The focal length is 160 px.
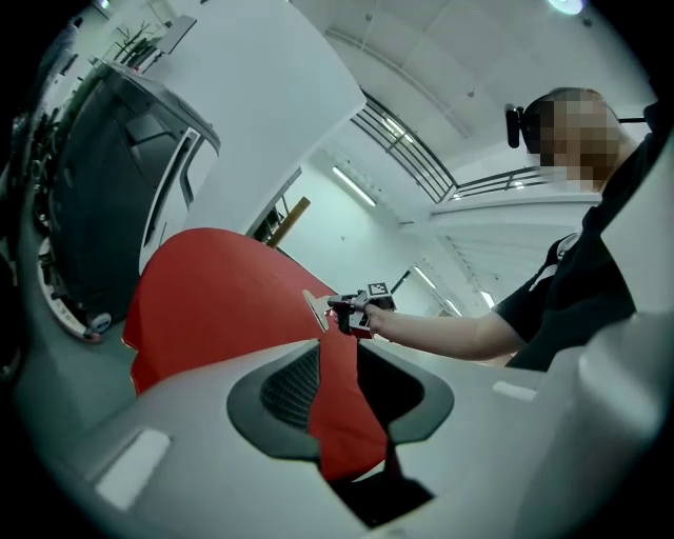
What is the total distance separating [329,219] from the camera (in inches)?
137.58

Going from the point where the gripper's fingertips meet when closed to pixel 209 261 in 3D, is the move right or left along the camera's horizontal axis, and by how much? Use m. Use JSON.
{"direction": "left", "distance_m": 0.367}

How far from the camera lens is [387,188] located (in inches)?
107.03

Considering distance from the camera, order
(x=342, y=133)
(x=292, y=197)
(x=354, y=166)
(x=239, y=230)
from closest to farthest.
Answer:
(x=239, y=230)
(x=342, y=133)
(x=354, y=166)
(x=292, y=197)

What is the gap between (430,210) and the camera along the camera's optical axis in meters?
2.554

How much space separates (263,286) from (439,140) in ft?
17.466

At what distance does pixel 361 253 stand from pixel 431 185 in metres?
2.030

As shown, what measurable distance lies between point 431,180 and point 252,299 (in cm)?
335.4

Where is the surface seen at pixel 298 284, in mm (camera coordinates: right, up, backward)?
(-188, -89, -750)

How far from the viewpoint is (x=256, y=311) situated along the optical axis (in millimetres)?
378

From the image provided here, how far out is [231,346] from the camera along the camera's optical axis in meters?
0.241

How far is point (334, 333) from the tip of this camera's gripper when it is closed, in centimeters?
51.1

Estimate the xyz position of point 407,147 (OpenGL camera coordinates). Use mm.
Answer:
(1220, 2092, -2311)

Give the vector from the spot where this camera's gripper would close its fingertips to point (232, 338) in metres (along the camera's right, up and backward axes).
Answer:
(-0.210, -0.085, -0.148)

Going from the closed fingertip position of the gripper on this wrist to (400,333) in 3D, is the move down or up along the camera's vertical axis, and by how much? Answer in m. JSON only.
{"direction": "down", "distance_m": 0.114}

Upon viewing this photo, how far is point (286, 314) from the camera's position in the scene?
471 millimetres

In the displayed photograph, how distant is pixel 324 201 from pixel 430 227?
2.231 metres

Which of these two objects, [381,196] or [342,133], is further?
[381,196]

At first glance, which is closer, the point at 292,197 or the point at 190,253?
the point at 190,253

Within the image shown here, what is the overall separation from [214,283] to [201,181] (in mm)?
701

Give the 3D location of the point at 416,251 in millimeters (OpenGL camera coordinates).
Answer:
(1987, 383, -3790)

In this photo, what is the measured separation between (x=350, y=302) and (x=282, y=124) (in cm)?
118.7

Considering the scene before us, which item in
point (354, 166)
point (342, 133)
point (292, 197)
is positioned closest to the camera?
point (342, 133)

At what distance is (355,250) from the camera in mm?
3670

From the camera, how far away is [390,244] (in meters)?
3.699

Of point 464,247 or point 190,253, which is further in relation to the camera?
point 464,247

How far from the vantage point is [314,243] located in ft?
11.713
